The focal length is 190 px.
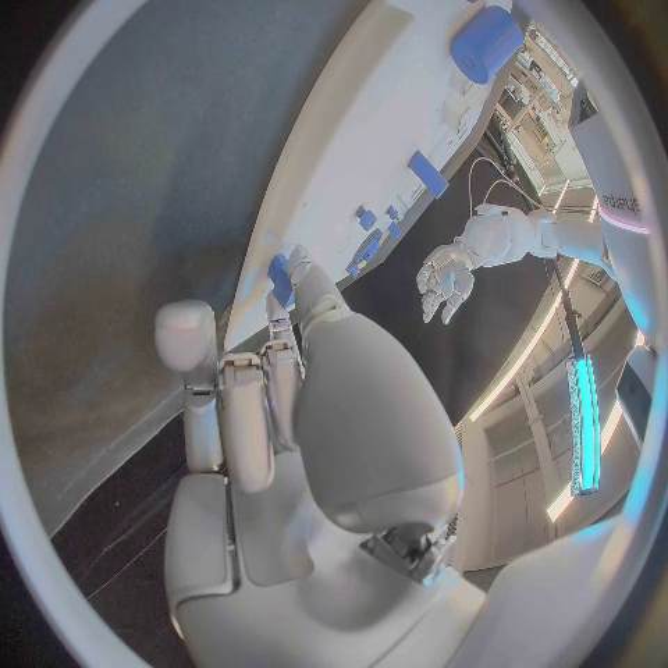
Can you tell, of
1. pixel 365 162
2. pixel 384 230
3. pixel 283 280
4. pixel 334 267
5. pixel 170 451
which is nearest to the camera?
pixel 365 162

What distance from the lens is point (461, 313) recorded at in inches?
39.98

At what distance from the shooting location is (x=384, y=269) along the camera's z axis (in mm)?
1055

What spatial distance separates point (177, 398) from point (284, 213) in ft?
0.618

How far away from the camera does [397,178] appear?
0.511 ft

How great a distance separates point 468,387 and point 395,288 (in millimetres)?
803

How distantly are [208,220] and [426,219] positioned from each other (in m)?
0.865

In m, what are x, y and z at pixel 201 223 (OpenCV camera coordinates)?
(-0.054, -0.037, 0.063)

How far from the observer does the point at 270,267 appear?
12.5cm

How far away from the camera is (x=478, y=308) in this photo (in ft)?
3.215

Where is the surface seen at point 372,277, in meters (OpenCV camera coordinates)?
(0.267, -0.266, 1.084)

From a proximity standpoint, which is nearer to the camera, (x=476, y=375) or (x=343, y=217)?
(x=343, y=217)

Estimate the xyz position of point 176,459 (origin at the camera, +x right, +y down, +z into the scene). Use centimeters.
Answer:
(-50.2, 33.7, 44.4)

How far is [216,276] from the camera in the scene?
0.094m

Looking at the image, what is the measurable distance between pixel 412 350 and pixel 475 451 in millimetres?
1777

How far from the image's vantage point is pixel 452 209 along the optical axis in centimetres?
63.5

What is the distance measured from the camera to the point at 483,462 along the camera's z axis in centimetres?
168.2

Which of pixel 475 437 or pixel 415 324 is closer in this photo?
pixel 415 324

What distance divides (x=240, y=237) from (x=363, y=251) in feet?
0.740

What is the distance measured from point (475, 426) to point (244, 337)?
2.889 meters

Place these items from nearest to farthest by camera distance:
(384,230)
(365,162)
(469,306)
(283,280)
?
(365,162), (283,280), (384,230), (469,306)

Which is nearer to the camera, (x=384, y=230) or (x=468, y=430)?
(x=384, y=230)

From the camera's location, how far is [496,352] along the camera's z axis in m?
1.001
